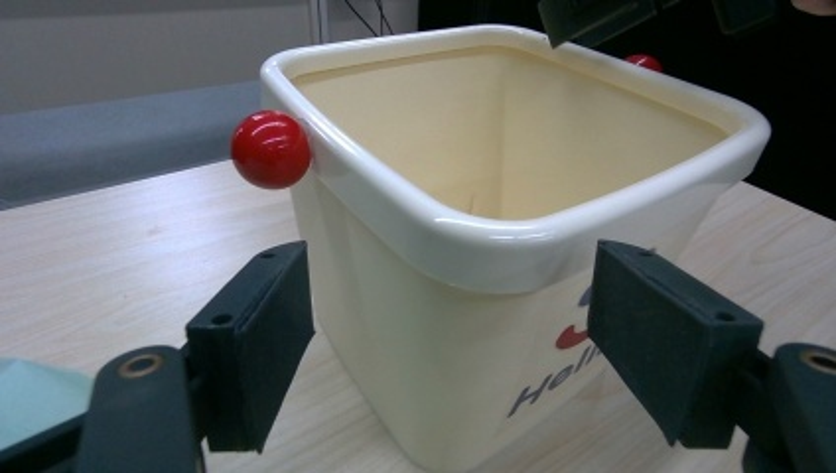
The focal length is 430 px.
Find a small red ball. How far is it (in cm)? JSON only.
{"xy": [271, 150], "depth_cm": 13.8}
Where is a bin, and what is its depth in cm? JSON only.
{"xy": [505, 148], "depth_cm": 27.9}
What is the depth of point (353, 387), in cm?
22.9
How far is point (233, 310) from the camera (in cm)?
7.1
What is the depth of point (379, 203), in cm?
10.7
